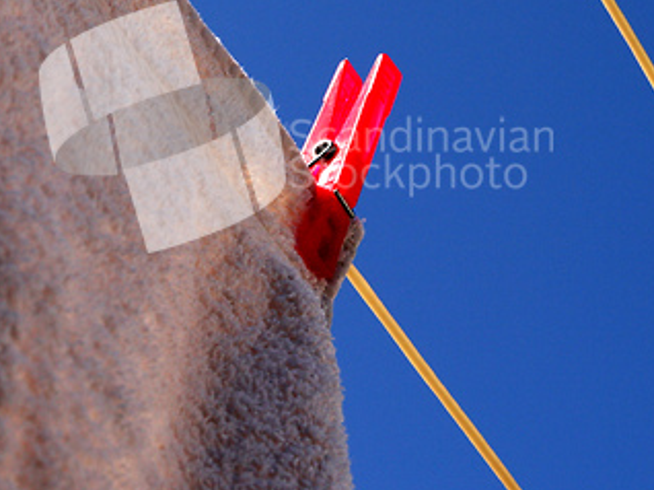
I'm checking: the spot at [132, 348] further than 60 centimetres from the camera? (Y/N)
N
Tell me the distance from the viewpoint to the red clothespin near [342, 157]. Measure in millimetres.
It's about 446 millimetres away.
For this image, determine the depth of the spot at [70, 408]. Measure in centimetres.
I'd estimate 31.9 centimetres.
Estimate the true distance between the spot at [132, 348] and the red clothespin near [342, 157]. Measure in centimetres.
I get 12.4 centimetres.
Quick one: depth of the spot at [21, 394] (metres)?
Maybe 0.310 metres.
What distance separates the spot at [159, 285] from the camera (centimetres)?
About 35.6 centimetres.
